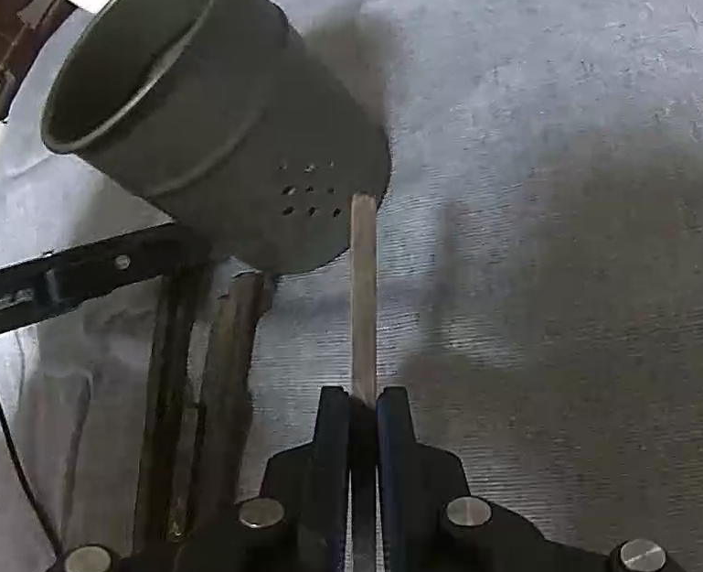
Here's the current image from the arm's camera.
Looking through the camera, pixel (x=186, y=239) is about 20.6 centimetres away.
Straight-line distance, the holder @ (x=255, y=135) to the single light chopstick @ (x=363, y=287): 5.4 centimetres.
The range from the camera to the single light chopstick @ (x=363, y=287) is 13.6 centimetres.
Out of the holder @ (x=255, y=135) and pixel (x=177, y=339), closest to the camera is the holder @ (x=255, y=135).
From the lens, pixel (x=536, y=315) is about 15.9 centimetres away.
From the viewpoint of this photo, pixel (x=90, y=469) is 23.1 centimetres away.
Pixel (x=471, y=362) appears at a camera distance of 16.4 centimetres.
